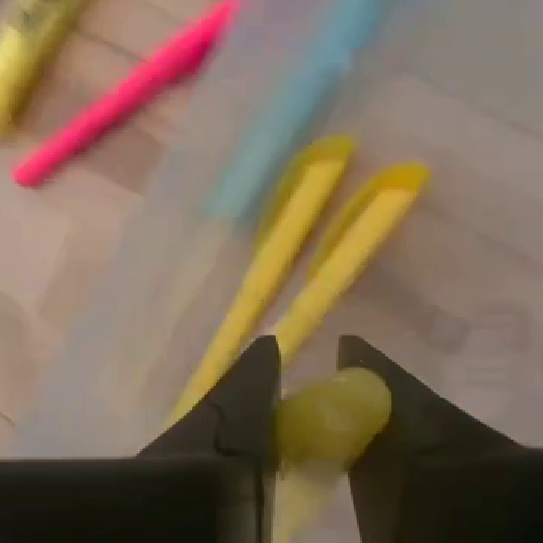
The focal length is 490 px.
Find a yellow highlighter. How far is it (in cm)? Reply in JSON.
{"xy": [376, 210], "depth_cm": 17.4}
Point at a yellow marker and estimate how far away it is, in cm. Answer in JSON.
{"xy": [33, 30], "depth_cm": 19.4}
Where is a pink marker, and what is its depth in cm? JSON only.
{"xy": [175, 61], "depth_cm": 18.8}
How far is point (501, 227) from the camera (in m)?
0.167
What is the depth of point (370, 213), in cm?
17.5
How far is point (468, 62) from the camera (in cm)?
17.0
